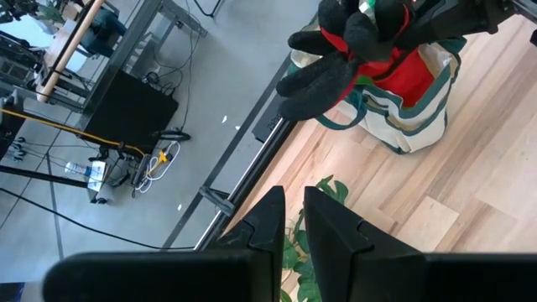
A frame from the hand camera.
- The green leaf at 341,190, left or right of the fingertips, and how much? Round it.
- Looks like 0.08 m to the right.
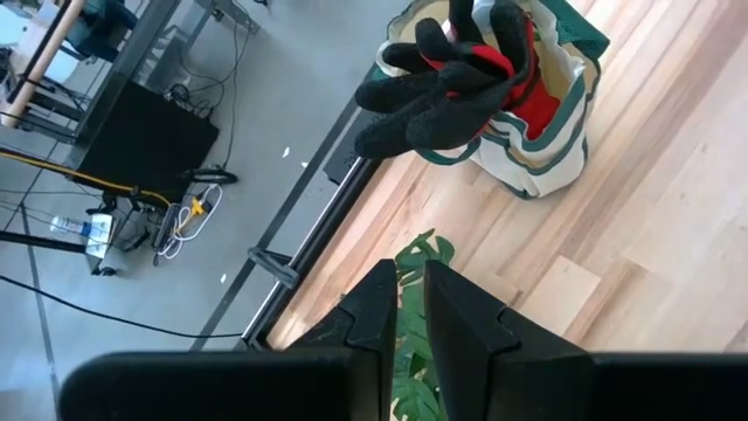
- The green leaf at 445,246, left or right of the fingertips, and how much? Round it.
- Looks like 0.05 m to the right.
